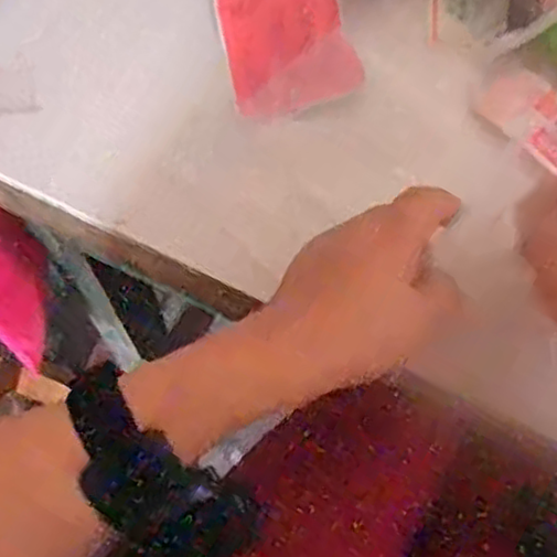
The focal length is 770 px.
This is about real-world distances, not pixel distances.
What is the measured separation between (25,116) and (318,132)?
163mm

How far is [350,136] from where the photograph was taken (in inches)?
17.08

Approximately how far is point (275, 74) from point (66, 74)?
0.120 meters

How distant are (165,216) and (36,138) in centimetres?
8.4

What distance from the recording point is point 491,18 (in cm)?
44.9

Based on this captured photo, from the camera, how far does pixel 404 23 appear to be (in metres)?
0.452

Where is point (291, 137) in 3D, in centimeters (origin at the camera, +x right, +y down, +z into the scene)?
(0.8, -8.0, 43.3)

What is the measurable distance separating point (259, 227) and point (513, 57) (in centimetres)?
17.8

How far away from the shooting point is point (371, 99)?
43.7cm

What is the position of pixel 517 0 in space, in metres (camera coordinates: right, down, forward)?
(0.141, -0.164, 0.440)

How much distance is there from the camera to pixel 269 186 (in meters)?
0.430

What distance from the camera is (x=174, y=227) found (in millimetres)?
422

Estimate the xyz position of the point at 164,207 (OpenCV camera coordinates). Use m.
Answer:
(-0.062, -0.039, 0.421)

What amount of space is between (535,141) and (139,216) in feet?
0.731

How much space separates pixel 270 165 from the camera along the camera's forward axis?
430 mm

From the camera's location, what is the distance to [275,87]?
0.439 meters

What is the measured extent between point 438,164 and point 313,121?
7.5 cm

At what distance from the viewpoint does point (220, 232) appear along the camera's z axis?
1.400ft
